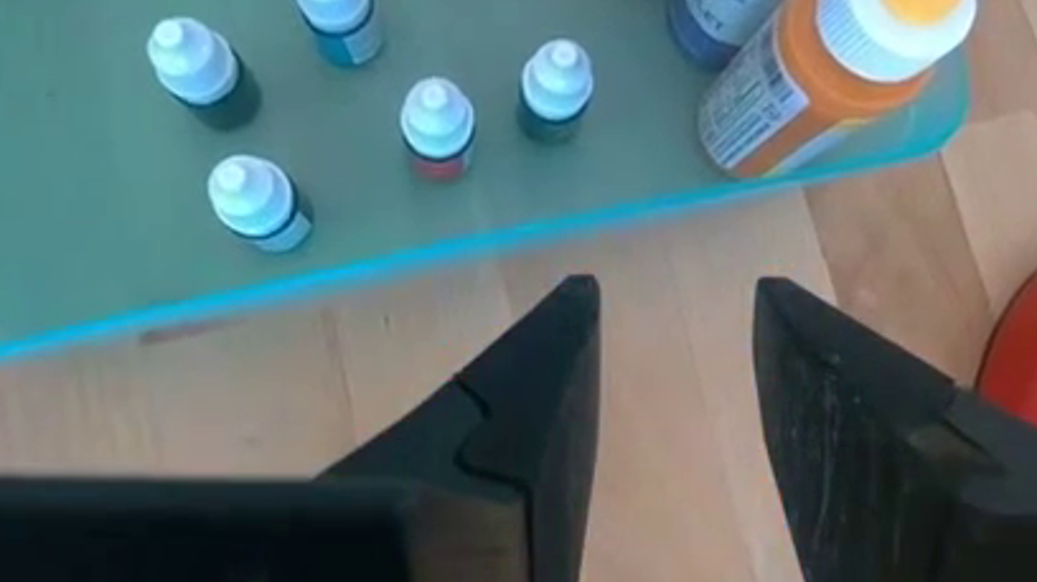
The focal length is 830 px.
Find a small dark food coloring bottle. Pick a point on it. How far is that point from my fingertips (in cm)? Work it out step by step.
Where the fingertips would meet: at (671, 327), depth ≈ 10.9 cm
Small dark food coloring bottle: at (202, 72), depth ≈ 19.1 cm
Forward = object depth - fingertip depth = 19.1 - 10.9 = 8.2 cm
Right of the fingertips ≈ -10.2 cm
Down from the fingertips ≈ -4.5 cm
Straight-line distance = √(forward² + right² + down²) = √(8.2² + (-10.2)² + (-4.5)²) = 13.8 cm
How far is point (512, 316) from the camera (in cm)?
22.9
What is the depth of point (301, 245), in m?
0.223
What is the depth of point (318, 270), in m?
0.223
